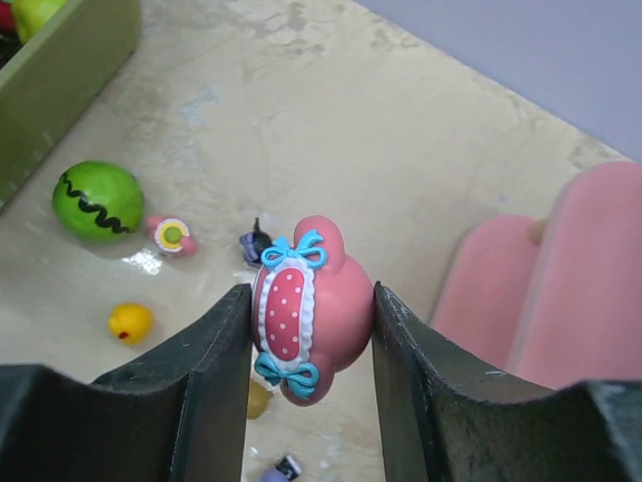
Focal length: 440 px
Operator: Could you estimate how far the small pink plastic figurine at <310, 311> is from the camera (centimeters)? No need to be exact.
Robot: 12 cm
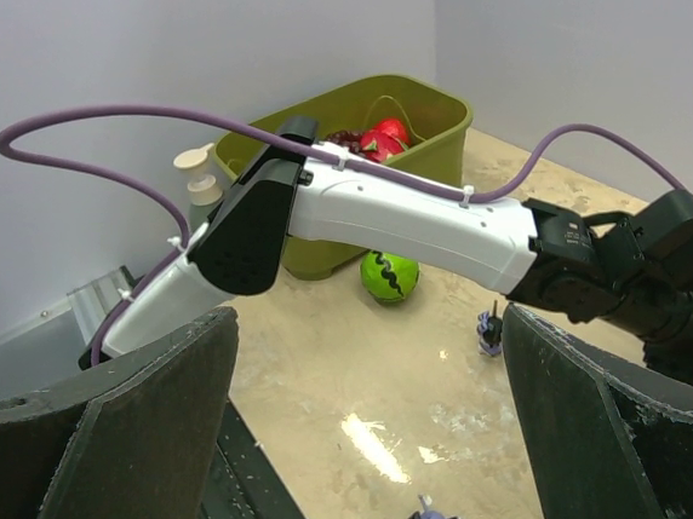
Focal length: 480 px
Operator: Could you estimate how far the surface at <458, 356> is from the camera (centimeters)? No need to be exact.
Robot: 60 cm
